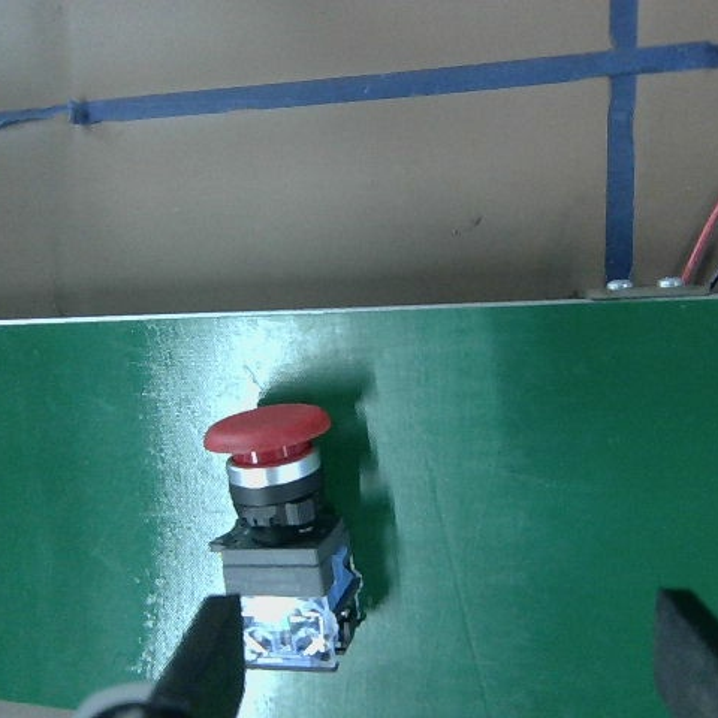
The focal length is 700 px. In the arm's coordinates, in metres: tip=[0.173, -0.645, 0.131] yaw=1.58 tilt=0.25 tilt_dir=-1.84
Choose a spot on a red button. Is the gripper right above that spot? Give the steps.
Red button: pixel (265, 434)
Spot straight below the gripper: (480, 527)
Error right in the picture ≈ -0.062 m
Error up in the picture ≈ 0.033 m
Picture right, in the arm's axes = (cos(yaw), sin(yaw)) = (cos(1.58), sin(1.58)) = (-0.009, 1.000)
Picture up, in the arm's axes = (-sin(yaw), cos(yaw)) = (-1.000, -0.009)
Move = error right · picture right + error up · picture up = -0.062 · (-0.009, 1.000) + 0.033 · (-1.000, -0.009) = (-0.032, -0.062) m
New position = tip + move = (0.173, -0.645) + (-0.032, -0.062) = (0.141, -0.707) m
Distance to move = √((-0.032)² + (-0.062)²) = 0.070 m
Lined up (within 0.02 m)? 0.070 ≥ 0.02, so no
